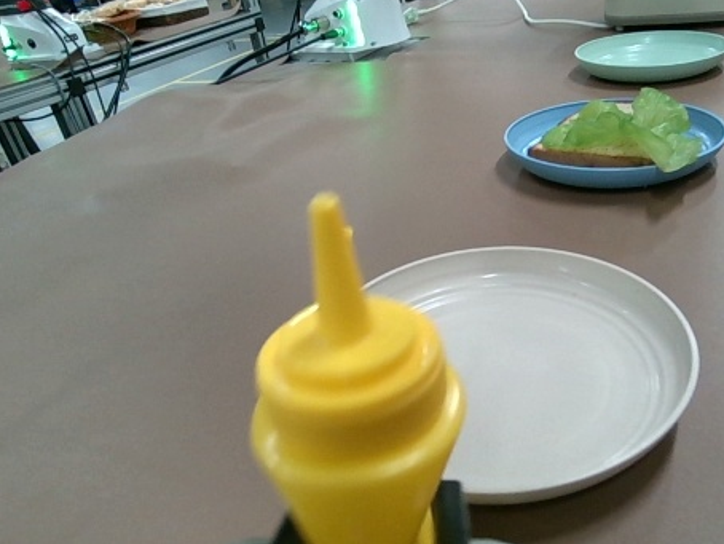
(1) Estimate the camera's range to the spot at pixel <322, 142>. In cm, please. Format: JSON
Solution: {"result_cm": 73.2}
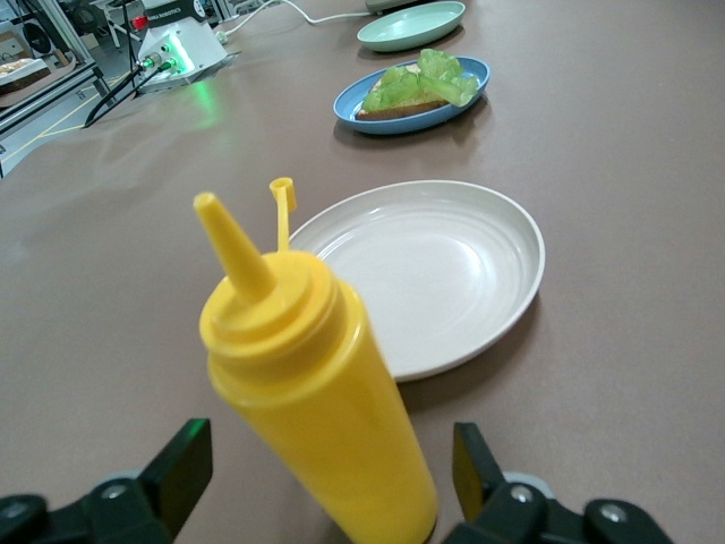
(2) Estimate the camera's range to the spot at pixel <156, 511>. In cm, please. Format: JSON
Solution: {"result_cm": 11.2}
